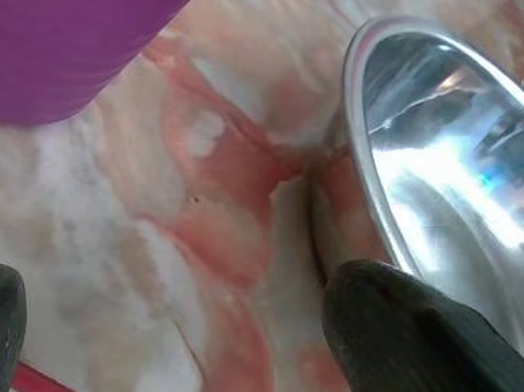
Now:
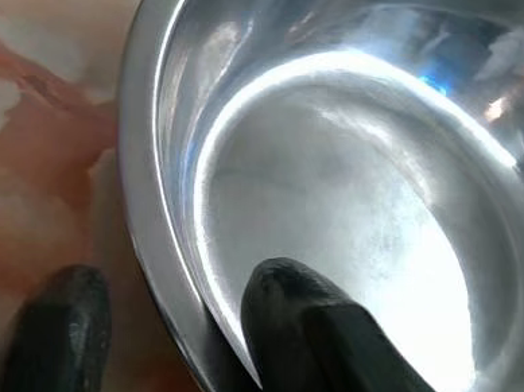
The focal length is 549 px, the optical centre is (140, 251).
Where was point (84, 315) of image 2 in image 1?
on the gripper
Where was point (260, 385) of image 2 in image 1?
on the gripper
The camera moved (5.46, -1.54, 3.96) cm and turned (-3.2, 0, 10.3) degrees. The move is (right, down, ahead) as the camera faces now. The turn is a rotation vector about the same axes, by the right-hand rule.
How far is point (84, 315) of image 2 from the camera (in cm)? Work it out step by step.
Match in image 1: it moves with the camera, so can't triangulate
Estimated depth ≈ 7.5 cm
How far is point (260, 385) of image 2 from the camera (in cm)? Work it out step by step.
Match in image 1: it moves with the camera, so can't triangulate
Estimated depth ≈ 8.5 cm
